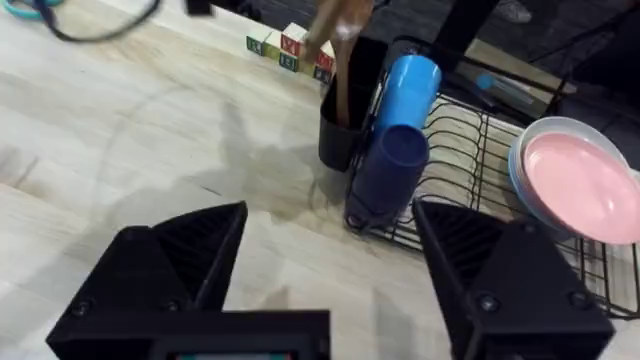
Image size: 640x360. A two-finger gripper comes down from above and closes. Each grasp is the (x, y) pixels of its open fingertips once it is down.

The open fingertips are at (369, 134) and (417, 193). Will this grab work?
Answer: Yes

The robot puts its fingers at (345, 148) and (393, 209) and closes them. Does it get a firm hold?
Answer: No

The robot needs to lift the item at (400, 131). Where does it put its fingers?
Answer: [[374, 130], [417, 198]]

